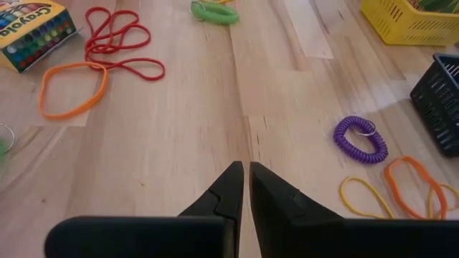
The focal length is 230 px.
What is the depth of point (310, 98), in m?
0.255
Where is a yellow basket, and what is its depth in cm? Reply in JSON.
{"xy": [405, 26], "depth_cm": 31.4}
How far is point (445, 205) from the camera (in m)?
0.210
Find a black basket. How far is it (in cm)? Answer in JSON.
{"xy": [434, 94], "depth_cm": 24.7}
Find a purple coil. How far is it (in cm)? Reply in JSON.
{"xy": [353, 121], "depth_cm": 23.7}
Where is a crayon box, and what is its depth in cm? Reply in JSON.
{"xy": [37, 26], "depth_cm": 20.5}
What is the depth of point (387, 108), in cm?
26.8
